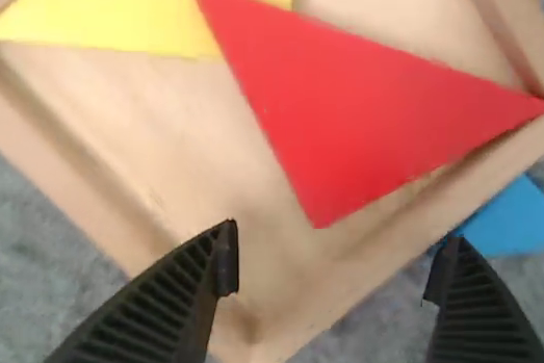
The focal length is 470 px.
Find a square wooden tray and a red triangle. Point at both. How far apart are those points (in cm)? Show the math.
Square wooden tray: pixel (145, 146), depth ≈ 12.6 cm
Red triangle: pixel (360, 115), depth ≈ 12.3 cm
Gap in the image plane ≈ 5.7 cm
Depth gap = 12.6 - 12.3 = 0.3 cm
Straight-line distance = √(gap in the image plane² + depth gap²) = √(5.7² + 0.3²) = 5.7 cm
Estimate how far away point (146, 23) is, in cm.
11.7
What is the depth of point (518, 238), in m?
0.14
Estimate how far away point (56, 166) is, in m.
0.12
